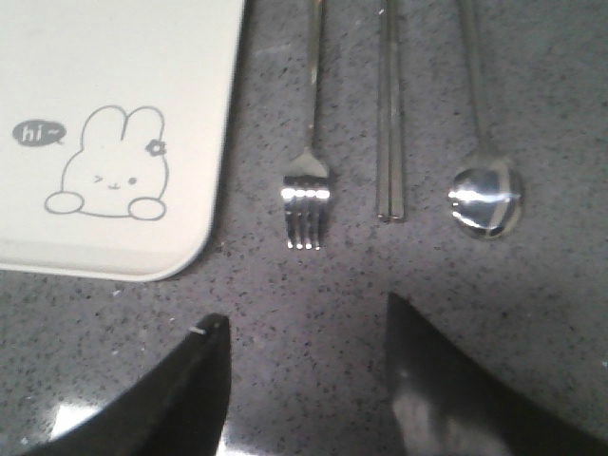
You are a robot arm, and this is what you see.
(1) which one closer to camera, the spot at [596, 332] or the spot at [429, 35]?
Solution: The spot at [596, 332].
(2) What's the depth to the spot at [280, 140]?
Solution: 0.268 meters.
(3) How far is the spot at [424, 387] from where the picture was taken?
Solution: 0.086 meters.
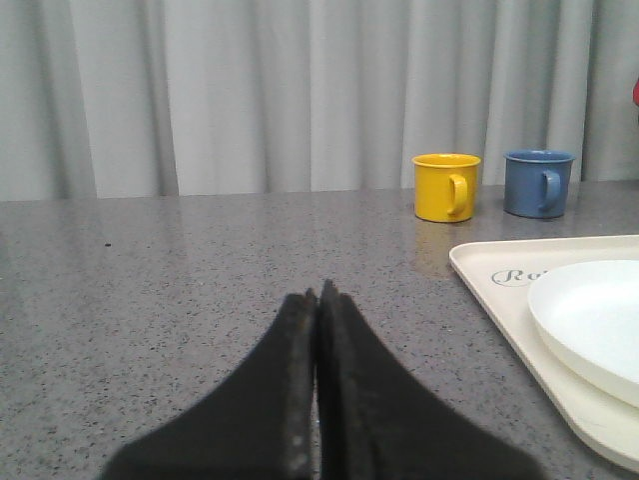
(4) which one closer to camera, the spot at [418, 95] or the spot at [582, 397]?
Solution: The spot at [582, 397].
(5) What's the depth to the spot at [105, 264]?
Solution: 0.475 meters.
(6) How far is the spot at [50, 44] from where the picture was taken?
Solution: 0.678 meters.
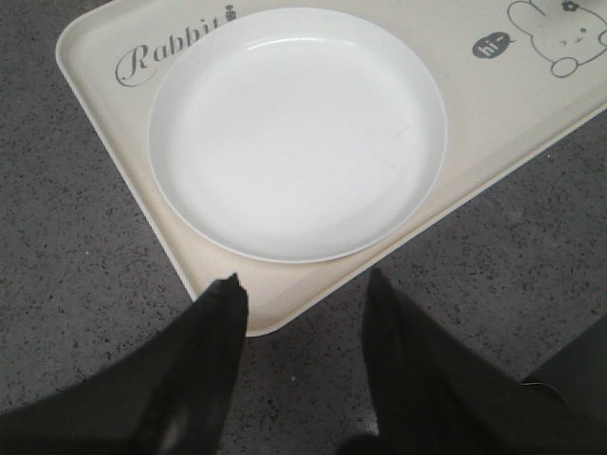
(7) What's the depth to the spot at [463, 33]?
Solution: 0.333 meters.
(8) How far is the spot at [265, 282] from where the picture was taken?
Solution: 0.265 meters.
